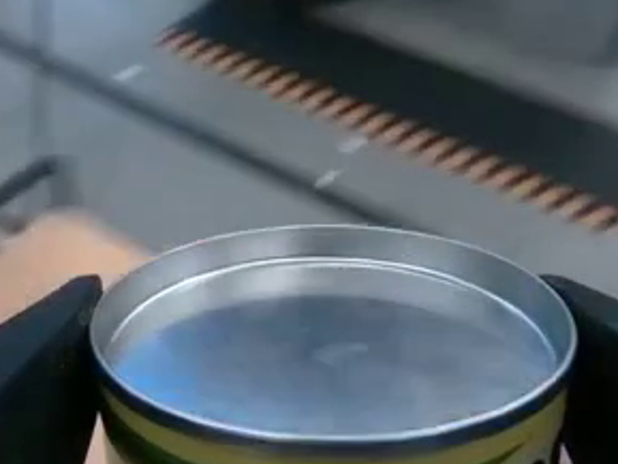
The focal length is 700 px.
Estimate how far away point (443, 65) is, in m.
2.34
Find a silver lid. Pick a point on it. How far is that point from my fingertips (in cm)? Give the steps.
Where the fingertips would meet: at (329, 302), depth: about 10.9 cm
Silver lid: at (330, 332), depth: about 10.0 cm
Forward = object depth - fingertip depth = 10.0 - 10.9 = -0.9 cm
Right of the fingertips: about -0.1 cm
Down from the fingertips: about 0.3 cm
Total distance = sqrt(forward^2 + right^2 + down^2) = sqrt((-0.9)^2 + (-0.1)^2 + 0.3^2) = 1.0 cm
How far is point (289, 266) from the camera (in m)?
0.11
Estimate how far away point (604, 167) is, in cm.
202.0
